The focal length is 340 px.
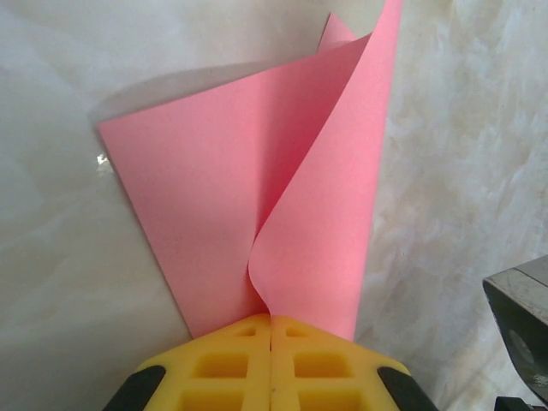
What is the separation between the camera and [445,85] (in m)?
0.130

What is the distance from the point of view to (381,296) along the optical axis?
12.6 centimetres

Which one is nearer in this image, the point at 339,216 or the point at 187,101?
the point at 187,101

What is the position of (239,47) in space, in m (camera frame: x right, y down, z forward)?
(-0.007, -0.036, 0.075)

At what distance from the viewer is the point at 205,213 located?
0.248 feet

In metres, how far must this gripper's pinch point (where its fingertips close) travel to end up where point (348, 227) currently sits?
0.038

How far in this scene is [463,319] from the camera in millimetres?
175

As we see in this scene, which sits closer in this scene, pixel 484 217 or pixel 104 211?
pixel 104 211

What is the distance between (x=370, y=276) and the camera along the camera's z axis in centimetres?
12.0

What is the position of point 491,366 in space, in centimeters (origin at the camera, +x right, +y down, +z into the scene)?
(14.2, 10.1, 21.3)

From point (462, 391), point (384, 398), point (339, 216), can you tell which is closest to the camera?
point (384, 398)

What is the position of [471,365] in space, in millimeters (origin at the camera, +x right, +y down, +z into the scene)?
(117, 90, 192)

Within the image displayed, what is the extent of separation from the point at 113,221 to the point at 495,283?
0.108 meters

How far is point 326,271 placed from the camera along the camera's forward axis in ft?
0.331

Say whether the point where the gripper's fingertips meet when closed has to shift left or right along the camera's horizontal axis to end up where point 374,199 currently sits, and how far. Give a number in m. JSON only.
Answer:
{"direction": "right", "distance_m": 0.035}

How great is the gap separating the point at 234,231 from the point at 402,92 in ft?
0.254

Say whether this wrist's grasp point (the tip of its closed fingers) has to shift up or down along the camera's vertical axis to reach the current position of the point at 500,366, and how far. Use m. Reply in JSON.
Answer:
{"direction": "down", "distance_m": 0.072}

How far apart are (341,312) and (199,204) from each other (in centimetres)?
6.3

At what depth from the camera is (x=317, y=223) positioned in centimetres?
9.5

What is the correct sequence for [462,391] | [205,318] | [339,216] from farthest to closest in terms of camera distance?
[462,391]
[339,216]
[205,318]

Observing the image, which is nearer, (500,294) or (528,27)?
(500,294)

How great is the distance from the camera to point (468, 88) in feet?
0.461

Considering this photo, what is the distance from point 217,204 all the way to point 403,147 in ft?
0.249

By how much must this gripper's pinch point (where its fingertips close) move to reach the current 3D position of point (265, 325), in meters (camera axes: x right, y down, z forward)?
(-0.001, -0.006, -0.012)

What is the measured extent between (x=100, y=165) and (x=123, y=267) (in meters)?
0.021

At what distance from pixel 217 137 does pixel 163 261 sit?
0.096ft

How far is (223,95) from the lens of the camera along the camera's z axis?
7.4cm
